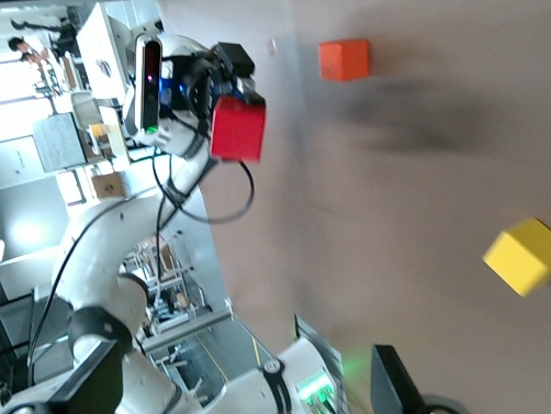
- To drag a selection box from the center of the red block at (238, 123) to the center of the yellow cube at (526, 255) in top-origin pixel coordinates, would the y displacement be positive or negative?
A: negative B: positive
- B: positive
- After a vertical flip (top swapped with bottom), which half of the image would the yellow cube at (526, 255) be in, left or right?
A: left B: right
- B: right
- Scanning the image left to right, which of the yellow cube at (526, 255) or the red block at (238, 123) would the arm reach last?
A: the yellow cube B: the red block
- A: the yellow cube
